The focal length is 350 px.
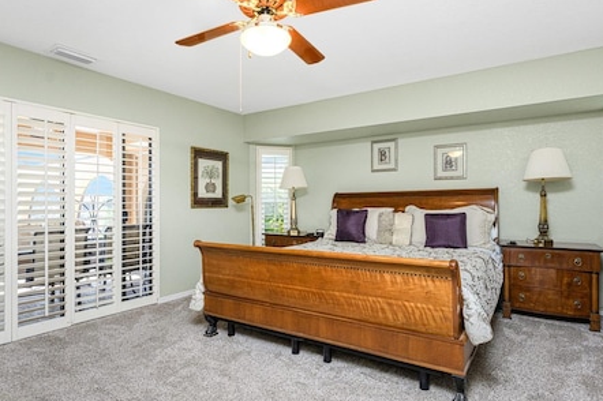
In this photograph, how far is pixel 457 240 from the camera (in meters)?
3.66

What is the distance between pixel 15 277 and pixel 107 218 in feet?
3.03

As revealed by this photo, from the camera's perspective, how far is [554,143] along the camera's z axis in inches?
150

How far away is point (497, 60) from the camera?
332cm

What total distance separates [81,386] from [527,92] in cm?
440

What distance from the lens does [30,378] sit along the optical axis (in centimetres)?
256

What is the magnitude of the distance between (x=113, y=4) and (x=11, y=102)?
1.57 metres

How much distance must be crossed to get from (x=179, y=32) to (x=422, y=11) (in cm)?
189

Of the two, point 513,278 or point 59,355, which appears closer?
point 59,355

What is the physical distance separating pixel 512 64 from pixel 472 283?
2333mm

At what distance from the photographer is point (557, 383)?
2271mm

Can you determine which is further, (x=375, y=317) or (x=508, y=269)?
(x=508, y=269)

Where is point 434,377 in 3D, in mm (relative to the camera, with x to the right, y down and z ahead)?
(934, 1230, 2418)

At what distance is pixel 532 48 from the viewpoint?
3030 millimetres

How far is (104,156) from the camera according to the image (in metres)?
3.90

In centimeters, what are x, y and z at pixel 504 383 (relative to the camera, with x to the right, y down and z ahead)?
(136, 122, 229)

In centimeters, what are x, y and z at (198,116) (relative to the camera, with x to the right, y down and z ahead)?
(-140, -115, 491)

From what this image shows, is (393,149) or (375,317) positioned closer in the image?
(375,317)

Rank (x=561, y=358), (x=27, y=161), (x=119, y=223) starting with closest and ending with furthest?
(x=561, y=358) → (x=27, y=161) → (x=119, y=223)

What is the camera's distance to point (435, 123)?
4.13 m

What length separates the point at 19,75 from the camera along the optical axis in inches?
130

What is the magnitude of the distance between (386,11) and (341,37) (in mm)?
501

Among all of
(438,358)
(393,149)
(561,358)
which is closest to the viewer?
(438,358)
